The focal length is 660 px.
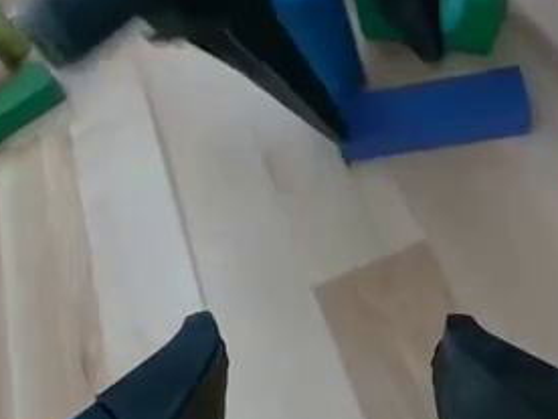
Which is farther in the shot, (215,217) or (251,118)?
(251,118)

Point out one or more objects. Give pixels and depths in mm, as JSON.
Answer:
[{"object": "upright blue cylinder", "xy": [308, 17], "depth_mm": 255}]

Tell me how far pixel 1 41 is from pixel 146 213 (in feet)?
0.499

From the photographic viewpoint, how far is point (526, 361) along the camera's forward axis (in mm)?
86

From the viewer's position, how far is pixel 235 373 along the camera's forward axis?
9.47 inches

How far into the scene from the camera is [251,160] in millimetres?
293

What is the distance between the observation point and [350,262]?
0.252m

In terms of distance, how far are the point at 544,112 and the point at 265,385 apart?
0.153m

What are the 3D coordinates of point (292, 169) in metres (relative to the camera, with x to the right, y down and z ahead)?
(0.005, -0.017, 0.283)

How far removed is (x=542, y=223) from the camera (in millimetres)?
238

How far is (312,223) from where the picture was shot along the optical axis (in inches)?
10.46

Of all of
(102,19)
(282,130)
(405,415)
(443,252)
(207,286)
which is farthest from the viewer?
(282,130)

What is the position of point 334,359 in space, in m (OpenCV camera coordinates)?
(0.020, 0.054, 0.233)

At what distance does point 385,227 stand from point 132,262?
109 mm

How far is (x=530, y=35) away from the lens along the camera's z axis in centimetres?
28.6

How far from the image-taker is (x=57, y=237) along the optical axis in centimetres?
30.1

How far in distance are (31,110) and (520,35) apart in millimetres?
243

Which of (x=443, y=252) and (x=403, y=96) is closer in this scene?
(x=443, y=252)
